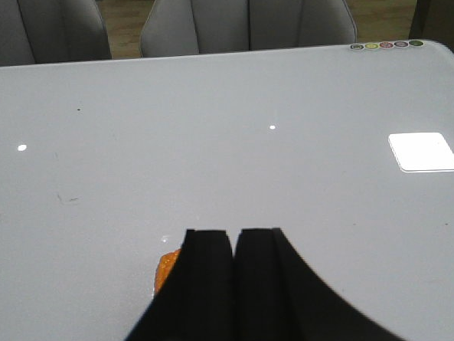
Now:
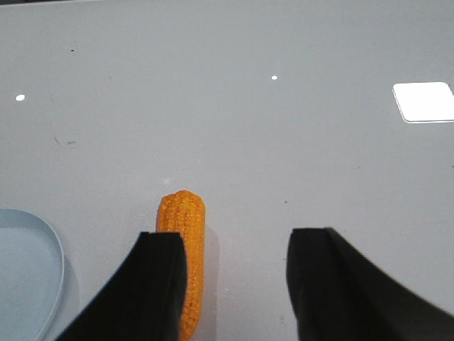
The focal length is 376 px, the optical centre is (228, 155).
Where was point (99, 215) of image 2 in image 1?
[99, 273]
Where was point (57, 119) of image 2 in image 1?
[61, 175]
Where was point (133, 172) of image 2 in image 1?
[134, 226]
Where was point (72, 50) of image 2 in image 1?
[78, 110]
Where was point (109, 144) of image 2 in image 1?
[111, 199]
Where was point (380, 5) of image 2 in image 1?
[370, 62]
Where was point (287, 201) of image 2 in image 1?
hidden
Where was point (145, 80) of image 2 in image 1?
[148, 136]
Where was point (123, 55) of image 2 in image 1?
[127, 113]
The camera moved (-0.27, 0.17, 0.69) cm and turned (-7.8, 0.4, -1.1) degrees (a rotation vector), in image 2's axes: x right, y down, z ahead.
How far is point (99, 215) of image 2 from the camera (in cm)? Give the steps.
Same point in image 1: (99, 273)
Lens distortion: small
Without the rotation = (99, 273) rotated by (7.8, -0.4, 1.1) degrees = (99, 217)
Disparity in y = 217 - 215 = 2 px, too small to triangulate
Depth by eye ~ 40.5 cm
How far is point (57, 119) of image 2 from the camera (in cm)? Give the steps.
Same point in image 1: (61, 175)
Lens distortion: small
Without the rotation = (61, 175) rotated by (7.8, -0.4, 1.1) degrees = (58, 120)
Disparity in x = 58 - 57 = 1 px, too small to triangulate
Depth by eye ~ 51.6 cm
